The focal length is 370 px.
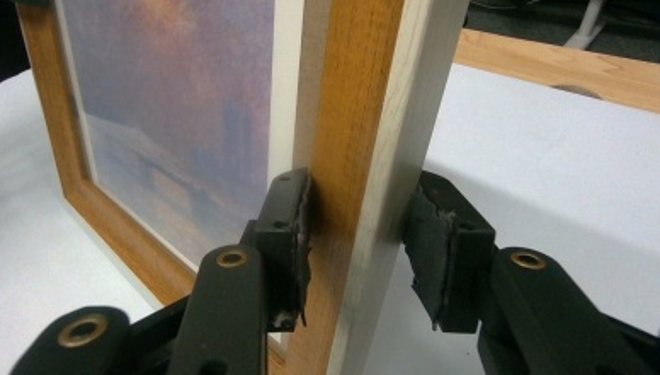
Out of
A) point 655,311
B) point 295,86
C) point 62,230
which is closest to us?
point 295,86

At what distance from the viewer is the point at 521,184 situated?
23.1cm

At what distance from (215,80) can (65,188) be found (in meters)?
0.213

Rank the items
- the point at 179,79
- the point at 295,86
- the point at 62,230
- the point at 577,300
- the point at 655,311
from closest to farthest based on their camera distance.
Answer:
the point at 577,300, the point at 295,86, the point at 179,79, the point at 655,311, the point at 62,230

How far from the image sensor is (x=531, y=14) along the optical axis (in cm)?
158.8

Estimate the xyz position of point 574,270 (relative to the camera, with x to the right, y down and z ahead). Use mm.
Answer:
(124, 42, 191)

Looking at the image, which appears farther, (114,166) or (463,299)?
(114,166)

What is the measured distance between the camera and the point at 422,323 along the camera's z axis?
0.603 ft

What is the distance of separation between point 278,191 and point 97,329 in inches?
1.74

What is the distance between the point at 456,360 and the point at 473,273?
0.386ft

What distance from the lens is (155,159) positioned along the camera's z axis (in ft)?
0.578

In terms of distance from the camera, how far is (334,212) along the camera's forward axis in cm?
8.9

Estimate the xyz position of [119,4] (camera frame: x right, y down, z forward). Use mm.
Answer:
(-94, -82, 160)

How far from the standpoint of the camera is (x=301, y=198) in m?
0.084

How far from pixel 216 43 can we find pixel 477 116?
222 millimetres

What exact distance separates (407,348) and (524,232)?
0.094 m

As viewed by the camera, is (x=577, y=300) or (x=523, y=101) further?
(x=523, y=101)

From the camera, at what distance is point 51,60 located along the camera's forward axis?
0.212 m

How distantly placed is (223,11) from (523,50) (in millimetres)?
354

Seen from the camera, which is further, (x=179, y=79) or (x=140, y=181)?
(x=140, y=181)

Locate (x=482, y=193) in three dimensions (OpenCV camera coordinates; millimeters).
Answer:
(94, 4, 232)

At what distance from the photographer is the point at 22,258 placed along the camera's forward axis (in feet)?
0.804

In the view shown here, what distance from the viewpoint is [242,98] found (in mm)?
110
